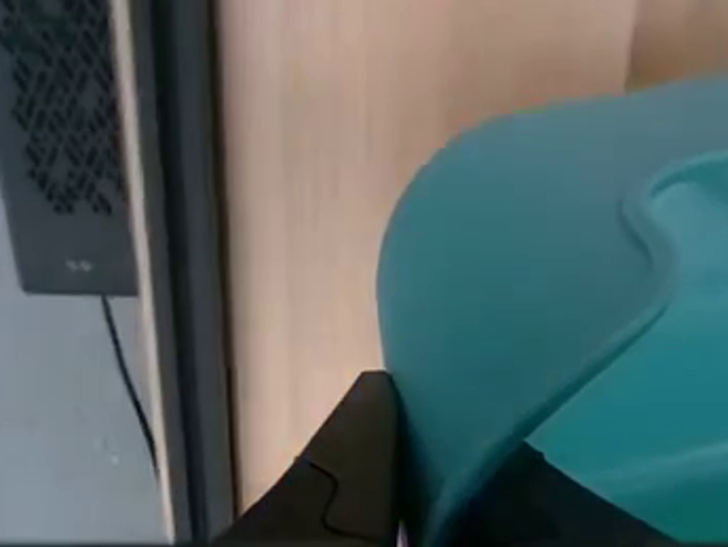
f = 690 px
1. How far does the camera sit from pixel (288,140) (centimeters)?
Around 19.6 centimeters.
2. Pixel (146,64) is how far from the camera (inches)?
I'd estimate 6.9 inches.
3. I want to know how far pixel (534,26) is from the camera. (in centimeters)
Looks like 18.0 centimeters.
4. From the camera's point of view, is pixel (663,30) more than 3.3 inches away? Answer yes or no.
Yes.
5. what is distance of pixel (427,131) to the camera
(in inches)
It's roughly 7.5 inches from the lens.
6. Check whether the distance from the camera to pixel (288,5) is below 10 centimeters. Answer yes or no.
No.
